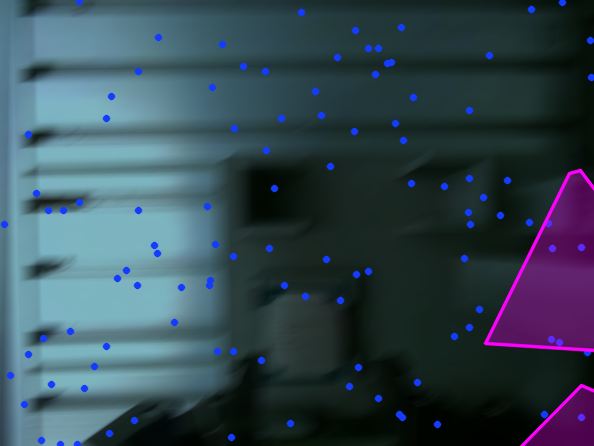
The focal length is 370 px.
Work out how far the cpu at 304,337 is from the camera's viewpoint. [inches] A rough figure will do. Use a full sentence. From the viewpoint of this photo, the cpu at 304,337 is 8 inches away.
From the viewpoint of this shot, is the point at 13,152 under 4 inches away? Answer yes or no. no
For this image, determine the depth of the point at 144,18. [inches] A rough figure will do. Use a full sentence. Judging by eye, the point at 144,18 is 9 inches from the camera.
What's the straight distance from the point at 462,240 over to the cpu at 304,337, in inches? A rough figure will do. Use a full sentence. distance from the point at 462,240 to the cpu at 304,337 is roughly 4 inches
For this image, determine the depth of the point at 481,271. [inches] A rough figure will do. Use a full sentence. The distance from the camera to the point at 481,271 is 8 inches.
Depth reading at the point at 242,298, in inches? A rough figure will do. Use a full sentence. Measured from the camera, the point at 242,298 is 8 inches away.
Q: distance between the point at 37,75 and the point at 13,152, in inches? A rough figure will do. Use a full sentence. Taking depth into account, the point at 37,75 and the point at 13,152 are 2 inches apart.
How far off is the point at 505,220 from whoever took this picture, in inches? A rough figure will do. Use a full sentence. From the viewpoint of this photo, the point at 505,220 is 9 inches away.
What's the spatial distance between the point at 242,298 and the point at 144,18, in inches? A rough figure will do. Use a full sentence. Measured point to point, the point at 242,298 and the point at 144,18 are 7 inches apart.
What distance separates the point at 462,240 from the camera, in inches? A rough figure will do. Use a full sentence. The distance from the camera to the point at 462,240 is 9 inches.
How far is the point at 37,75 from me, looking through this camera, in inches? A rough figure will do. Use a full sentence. In this image, the depth of the point at 37,75 is roughly 9 inches.
